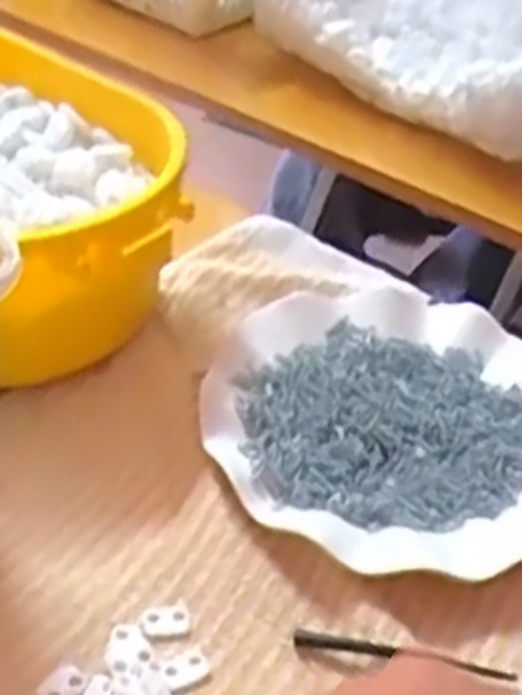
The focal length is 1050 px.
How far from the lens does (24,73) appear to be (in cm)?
57.3

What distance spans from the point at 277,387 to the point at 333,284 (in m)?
0.10

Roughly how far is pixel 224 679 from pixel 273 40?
550 millimetres

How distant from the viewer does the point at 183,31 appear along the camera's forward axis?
0.85 meters

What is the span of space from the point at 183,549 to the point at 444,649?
0.12 meters

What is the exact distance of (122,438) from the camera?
1.621 feet

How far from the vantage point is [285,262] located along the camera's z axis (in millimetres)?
612

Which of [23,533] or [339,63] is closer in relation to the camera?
[23,533]

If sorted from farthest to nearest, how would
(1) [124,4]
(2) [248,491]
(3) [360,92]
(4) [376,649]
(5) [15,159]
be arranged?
1. (1) [124,4]
2. (3) [360,92]
3. (5) [15,159]
4. (2) [248,491]
5. (4) [376,649]

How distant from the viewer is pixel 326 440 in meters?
0.48

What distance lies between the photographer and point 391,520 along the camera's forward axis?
0.46 metres

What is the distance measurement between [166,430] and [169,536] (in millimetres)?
58

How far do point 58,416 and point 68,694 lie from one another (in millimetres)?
148

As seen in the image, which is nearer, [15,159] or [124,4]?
[15,159]

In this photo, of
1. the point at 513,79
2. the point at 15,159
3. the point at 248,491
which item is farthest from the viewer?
the point at 513,79

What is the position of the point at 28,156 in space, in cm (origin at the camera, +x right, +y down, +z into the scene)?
(-11.7, -9.6, 52.7)

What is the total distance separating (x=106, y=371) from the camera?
518 millimetres

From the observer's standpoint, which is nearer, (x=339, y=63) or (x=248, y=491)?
(x=248, y=491)

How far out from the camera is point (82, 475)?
476mm

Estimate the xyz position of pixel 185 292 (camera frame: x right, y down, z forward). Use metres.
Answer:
(-0.042, -0.030, 0.582)

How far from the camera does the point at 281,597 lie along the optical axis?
430 mm

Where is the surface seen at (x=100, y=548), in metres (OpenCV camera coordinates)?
(-0.069, 0.086, 0.448)

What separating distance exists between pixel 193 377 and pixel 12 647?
0.16 meters
